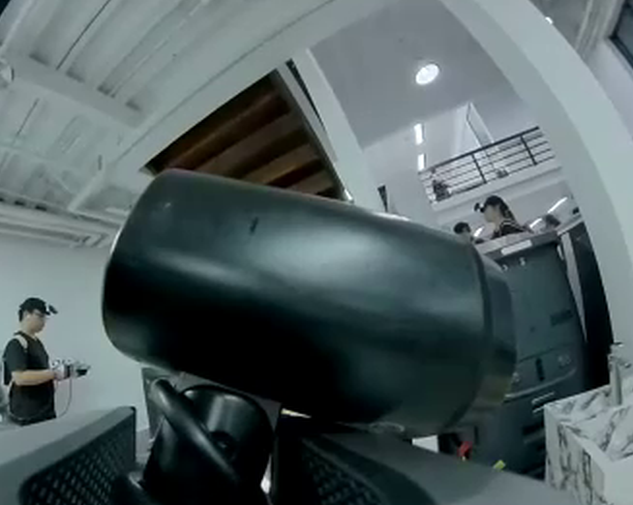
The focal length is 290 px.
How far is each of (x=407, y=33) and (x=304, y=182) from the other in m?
3.140

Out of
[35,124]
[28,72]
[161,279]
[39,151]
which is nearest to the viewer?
[161,279]

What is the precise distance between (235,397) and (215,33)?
6.641 ft

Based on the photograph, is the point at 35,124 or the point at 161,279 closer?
the point at 161,279

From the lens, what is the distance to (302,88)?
2.295 m

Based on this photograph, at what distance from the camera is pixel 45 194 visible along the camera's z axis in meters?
1.995

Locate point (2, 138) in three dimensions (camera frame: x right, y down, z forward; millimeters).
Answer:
(-2124, -926, 1236)

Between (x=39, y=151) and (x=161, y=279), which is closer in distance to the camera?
(x=161, y=279)

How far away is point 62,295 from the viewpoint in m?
2.130

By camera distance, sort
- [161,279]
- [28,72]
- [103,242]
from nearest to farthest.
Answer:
[161,279]
[28,72]
[103,242]

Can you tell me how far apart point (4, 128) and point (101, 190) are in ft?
3.030

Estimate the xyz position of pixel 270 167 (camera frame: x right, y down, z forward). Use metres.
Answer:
(-0.351, -0.697, 2.355)

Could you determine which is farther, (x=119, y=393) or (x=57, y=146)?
(x=119, y=393)

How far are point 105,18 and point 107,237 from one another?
7.344ft

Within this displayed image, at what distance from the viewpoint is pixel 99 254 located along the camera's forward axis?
2.697 m

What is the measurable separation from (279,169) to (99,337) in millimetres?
2471

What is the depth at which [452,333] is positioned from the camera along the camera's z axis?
0.078 meters

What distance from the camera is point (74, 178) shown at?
196.6 cm

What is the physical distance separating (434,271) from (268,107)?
2176 millimetres

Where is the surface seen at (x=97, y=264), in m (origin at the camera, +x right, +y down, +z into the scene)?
(-2.391, 0.096, 2.629)

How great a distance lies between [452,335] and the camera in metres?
0.078

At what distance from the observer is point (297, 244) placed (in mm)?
77

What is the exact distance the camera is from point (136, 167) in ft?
6.360
